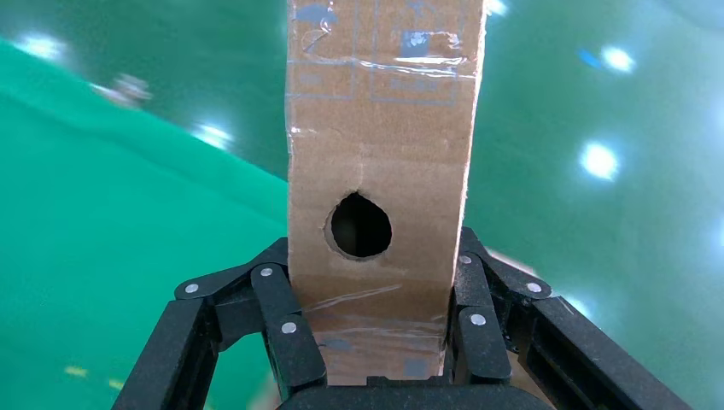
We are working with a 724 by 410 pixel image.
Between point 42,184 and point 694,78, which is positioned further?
point 694,78

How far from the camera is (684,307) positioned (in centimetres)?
63.5

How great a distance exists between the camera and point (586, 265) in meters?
0.63

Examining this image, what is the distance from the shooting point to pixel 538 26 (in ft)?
2.45

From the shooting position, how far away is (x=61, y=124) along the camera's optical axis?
578 mm

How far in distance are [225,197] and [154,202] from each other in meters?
0.11

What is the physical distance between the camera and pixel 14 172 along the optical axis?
54.9 cm

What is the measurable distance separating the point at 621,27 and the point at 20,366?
1192mm

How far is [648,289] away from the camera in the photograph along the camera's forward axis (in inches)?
24.97

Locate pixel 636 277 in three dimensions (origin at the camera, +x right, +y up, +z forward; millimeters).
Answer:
(470, -118, 637)

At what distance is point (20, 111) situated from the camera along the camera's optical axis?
22.60 inches

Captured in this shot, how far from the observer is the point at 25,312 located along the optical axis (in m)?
0.50

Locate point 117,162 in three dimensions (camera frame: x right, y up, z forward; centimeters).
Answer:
(-38.4, 7.2, 57.5)

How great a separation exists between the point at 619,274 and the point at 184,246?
28.12 inches

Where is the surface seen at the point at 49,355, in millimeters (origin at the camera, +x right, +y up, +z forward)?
(-424, -198, 497)

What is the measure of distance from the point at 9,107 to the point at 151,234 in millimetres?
304

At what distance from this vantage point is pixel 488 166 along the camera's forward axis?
2.141 feet

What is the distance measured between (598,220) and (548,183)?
11.1 cm

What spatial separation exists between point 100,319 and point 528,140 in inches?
29.29
